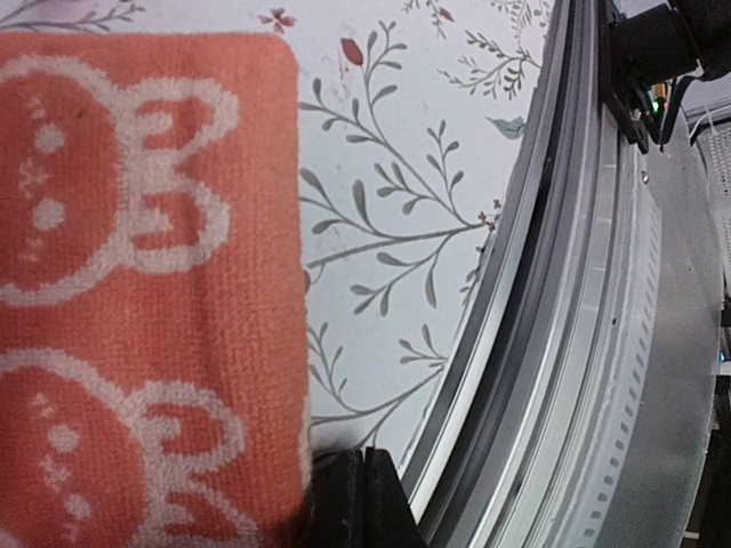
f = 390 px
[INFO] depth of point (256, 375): 6.7 centimeters
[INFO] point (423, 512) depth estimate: 12.7 centimeters
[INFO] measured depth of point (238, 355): 6.6 centimeters
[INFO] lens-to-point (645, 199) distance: 23.0 centimeters
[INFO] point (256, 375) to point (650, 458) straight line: 30.5 centimeters
